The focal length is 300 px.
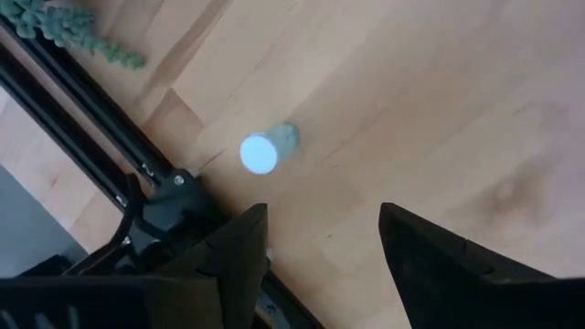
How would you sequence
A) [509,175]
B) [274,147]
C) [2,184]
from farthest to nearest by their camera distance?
1. [2,184]
2. [509,175]
3. [274,147]

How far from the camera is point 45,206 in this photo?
0.37m

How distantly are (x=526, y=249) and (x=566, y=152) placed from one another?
77mm

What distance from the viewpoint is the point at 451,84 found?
20.5 centimetres

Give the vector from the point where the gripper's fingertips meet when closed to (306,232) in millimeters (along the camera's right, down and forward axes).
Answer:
(0, 42, 165)

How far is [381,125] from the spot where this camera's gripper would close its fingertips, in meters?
0.14

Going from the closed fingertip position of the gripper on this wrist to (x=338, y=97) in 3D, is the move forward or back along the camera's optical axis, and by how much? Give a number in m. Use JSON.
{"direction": "forward", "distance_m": 0.121}

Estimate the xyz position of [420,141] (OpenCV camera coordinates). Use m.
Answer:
(0.095, -0.020, 0.222)

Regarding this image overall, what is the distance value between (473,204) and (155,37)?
298mm

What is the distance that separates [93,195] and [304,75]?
0.28m

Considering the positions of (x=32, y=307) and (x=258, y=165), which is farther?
(x=258, y=165)

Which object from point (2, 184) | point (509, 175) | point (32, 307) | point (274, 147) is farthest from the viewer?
point (2, 184)

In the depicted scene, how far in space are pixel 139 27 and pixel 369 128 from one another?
221 millimetres

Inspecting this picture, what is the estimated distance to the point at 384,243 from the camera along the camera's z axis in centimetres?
10.2

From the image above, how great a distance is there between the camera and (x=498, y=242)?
22.7 centimetres

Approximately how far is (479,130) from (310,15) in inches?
5.81

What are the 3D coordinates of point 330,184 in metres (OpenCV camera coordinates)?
(0.030, 0.015, 0.254)

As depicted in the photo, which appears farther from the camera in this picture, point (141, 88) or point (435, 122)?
point (141, 88)

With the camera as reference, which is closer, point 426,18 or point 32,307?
point 32,307

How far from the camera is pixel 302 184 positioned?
26.2 cm

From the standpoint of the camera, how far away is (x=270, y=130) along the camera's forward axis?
255 mm

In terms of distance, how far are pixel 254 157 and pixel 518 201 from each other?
194 mm

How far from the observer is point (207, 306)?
6.0 centimetres

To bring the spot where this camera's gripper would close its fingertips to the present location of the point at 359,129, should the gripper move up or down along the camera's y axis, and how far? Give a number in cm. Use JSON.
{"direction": "up", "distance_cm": 4.9}

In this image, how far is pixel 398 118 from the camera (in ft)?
0.73

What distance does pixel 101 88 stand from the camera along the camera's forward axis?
29.1 cm

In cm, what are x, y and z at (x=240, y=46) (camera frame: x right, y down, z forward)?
(-4.4, -9.9, 24.0)
